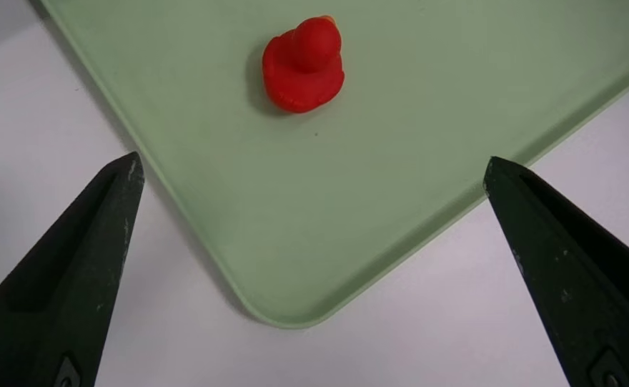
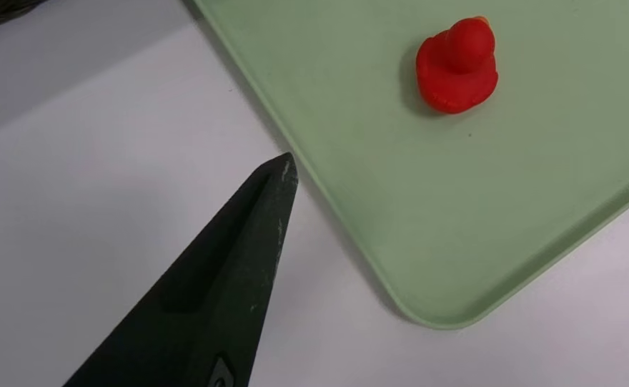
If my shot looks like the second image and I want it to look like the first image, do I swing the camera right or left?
right

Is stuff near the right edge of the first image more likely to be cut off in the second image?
yes

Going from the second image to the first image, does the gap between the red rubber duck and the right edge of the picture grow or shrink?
grow

